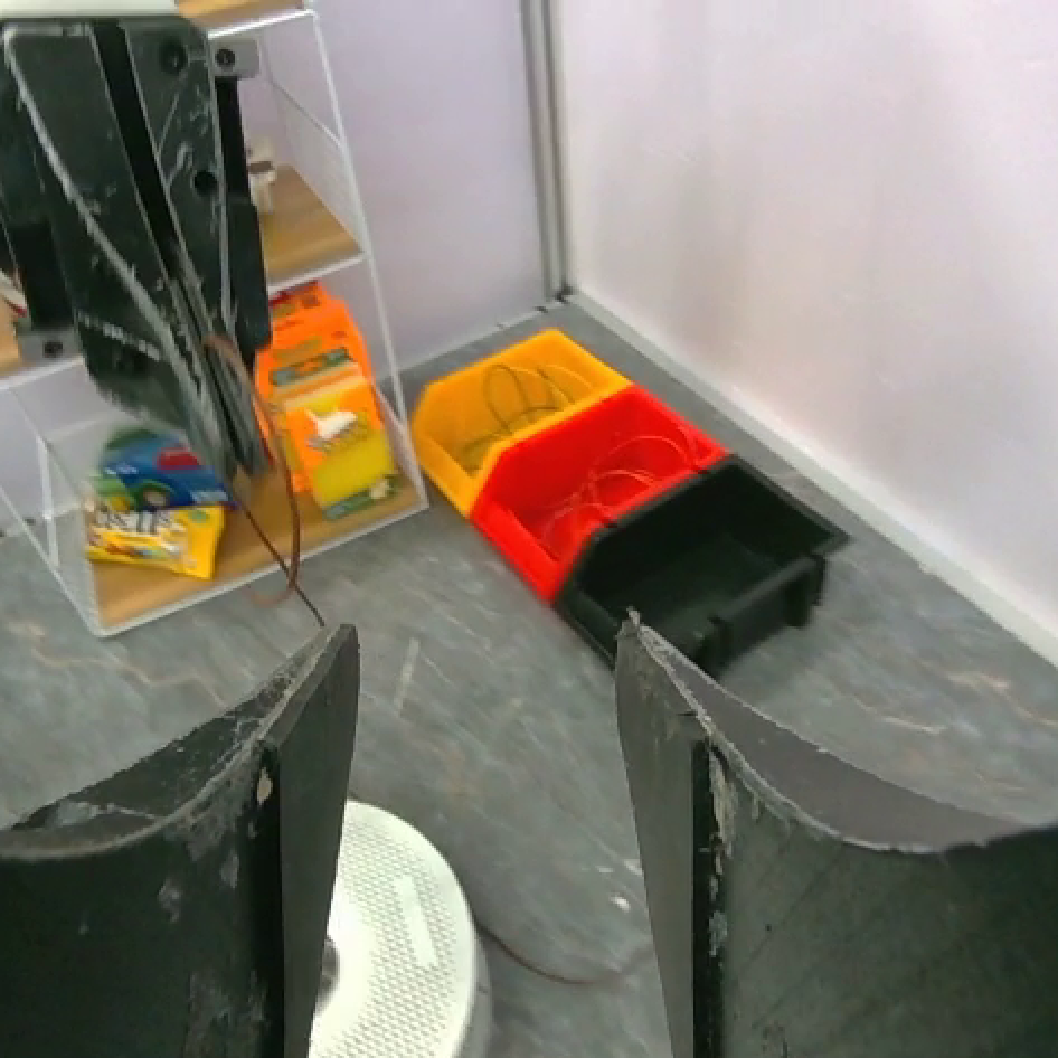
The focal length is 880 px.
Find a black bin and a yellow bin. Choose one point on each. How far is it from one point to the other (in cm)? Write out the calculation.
Black bin: pixel (716, 564), depth ≈ 70.4 cm
Yellow bin: pixel (508, 397), depth ≈ 82.8 cm
Offset in the image plane ≈ 22.7 cm
Depth offset = 82.8 − 70.4 = 12.4 cm
Total distance = √(offset in the image plane² + depth offset²) = √(22.7² + 12.4²) = 25.9 cm
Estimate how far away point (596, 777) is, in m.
0.59
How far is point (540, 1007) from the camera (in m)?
0.49
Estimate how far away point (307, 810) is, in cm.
10.6
